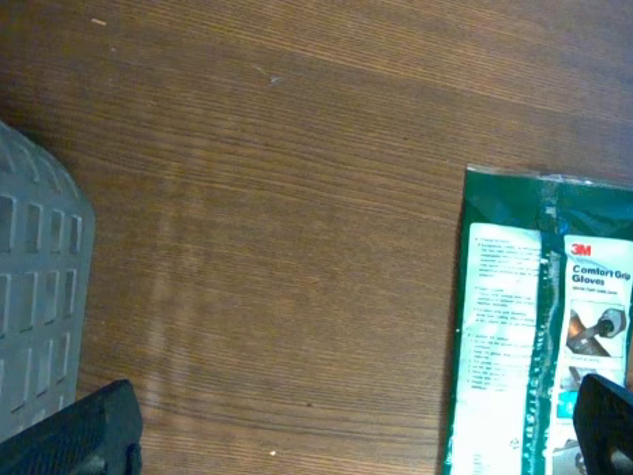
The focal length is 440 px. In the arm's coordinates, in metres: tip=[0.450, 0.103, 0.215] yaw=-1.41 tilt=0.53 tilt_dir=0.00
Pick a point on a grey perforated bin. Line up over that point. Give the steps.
Grey perforated bin: pixel (7, 206)
Spot straight below the gripper: (329, 314)
Gap right in the image: about -0.151 m
Gap up in the image: about 0.057 m
Image right, in the arm's axes = (cos(yaw), sin(yaw)) = (cos(-1.41), sin(-1.41)) = (0.160, -0.987)
Image up, in the arm's axes = (-sin(yaw), cos(yaw)) = (0.987, 0.160)
Move = gap right * image right + gap up * image up = -0.151 * (0.160, -0.987) + 0.057 * (0.987, 0.160) = (0.032, 0.158) m
Target = tip + move = (0.450, 0.103) + (0.032, 0.158) = (0.482, 0.261) m
Length of the move = sqrt(0.032^2 + 0.158^2) = 0.161 m
Lined up before moving (within 0.02 m)? 0.161 >= 0.02, so no
